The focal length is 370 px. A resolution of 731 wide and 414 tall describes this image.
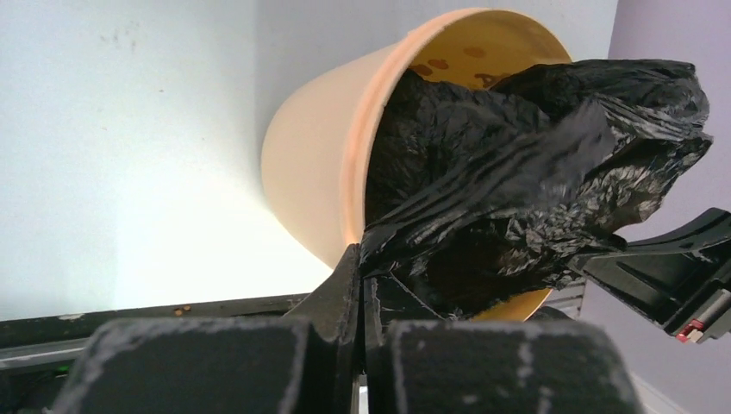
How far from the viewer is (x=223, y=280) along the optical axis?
1.345ft

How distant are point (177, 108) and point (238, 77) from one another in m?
0.07

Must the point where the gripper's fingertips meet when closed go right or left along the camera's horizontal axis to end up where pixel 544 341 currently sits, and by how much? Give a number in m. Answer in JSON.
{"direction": "right", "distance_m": 0.017}

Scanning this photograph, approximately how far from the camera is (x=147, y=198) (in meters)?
0.36

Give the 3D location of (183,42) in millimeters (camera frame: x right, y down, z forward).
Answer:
(-177, -159, 353)

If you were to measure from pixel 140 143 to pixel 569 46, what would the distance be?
709 millimetres

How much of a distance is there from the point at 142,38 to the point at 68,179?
14.3 centimetres

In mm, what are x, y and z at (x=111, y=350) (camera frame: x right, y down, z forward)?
(-23, 13, 32)

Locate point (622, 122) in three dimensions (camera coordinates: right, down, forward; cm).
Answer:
(14.1, -4.7, 20.2)

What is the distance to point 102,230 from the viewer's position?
13.50 inches

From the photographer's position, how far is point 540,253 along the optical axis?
0.24m

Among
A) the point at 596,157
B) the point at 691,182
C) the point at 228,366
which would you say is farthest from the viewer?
the point at 691,182

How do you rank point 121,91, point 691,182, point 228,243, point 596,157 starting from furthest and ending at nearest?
point 691,182 → point 228,243 → point 121,91 → point 596,157

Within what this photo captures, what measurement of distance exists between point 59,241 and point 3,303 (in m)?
0.06

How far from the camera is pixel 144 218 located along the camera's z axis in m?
0.36

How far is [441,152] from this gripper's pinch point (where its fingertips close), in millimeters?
107

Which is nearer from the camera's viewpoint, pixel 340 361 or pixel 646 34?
pixel 340 361

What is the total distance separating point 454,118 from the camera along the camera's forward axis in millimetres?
229

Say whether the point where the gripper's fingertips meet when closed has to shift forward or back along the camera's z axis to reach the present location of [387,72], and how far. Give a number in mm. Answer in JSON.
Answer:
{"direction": "forward", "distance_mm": 51}

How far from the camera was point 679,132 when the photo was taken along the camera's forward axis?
0.20 meters

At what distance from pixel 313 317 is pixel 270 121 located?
364 mm

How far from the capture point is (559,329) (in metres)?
0.03

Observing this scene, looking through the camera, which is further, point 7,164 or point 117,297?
point 117,297

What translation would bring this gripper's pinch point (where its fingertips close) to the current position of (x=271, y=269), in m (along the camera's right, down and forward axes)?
(-0.112, 0.055, 0.289)

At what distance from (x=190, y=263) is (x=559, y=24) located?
698mm

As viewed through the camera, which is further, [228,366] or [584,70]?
[584,70]

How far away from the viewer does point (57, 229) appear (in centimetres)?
32.5
